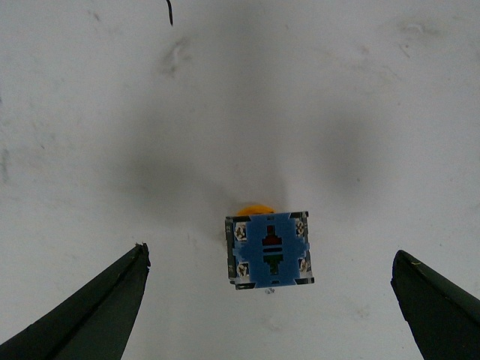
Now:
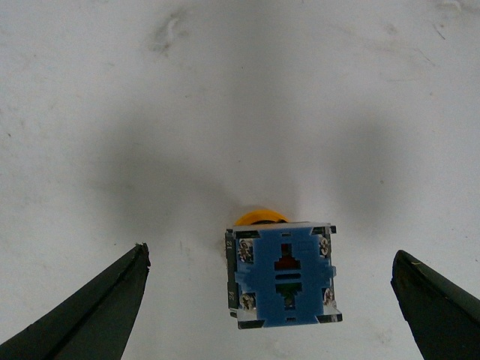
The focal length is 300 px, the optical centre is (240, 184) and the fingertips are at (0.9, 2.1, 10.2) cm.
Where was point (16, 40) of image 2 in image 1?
[47, 67]
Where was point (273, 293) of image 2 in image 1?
[261, 262]
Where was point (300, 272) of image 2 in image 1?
[281, 246]
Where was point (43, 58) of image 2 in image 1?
[69, 81]
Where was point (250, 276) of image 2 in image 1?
[244, 250]
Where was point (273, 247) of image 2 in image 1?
[260, 228]
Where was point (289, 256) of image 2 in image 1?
[273, 235]
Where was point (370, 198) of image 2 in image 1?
[348, 194]
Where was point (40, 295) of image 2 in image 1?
[69, 279]
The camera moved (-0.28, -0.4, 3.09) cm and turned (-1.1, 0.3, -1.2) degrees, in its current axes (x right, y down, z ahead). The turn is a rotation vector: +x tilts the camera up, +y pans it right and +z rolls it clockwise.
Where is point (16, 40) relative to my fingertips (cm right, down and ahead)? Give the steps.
In image 1: (47, 67)
Lens distortion: small
Corrected for the turn = (47, 67) rotated by (1.1, -0.3, 1.2) degrees = (46, 56)
Disparity in x = 46 - 16 = 30 px
Pixels from centre = 46 - 240 = -194 px
Depth = (focal length * move right - pixels from centre * move ahead) / disparity = (300 * (-0.28) - (-194) * 3.09) / 30 = (-84 - (-599.46)) / 30 = 515.46 / 30 = 17.2 cm
Right of the camera ≈ -13.0 cm
Down from the camera ≈ -8.3 cm
From the fingertips = (right, down, depth) - fingertips = (-13.0, -8.3, 17.2) - (0.9, 2.1, 10.2) = (-13.9, -10.4, 7.0) cm
Between the fingers? no
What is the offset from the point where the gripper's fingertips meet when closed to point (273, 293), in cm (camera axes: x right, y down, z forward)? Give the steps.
In image 1: (261, 262)
Lens distortion: small
Corrected for the turn = (261, 262) rotated by (1.1, -0.3, 1.2) degrees = (258, 256)
Disparity in y = 256 - 293 = -37 px
Pixels from centre = 256 - 184 = 72 px
Depth = (focal length * move down - pixels from centre * move ahead) / disparity = (300 * (-0.4) - 72 * 3.09) / (-37) = (-120 - 222.48) / (-37) = -342.48 / (-37) = 9.3 cm
Right of the camera = (x - centre x) * depth / focal length = (273 - 240) * 9.3 / 300 = 1.0 cm
Down from the camera = (y - centre y) * depth / focal length = (293 - 184) * 9.3 / 300 = 3.4 cm
From the fingertips = (right, down, depth) - fingertips = (1.0, 3.4, 9.3) - (0.9, 2.1, 10.2) = (0.1, 1.3, -0.9) cm
Between the fingers? yes
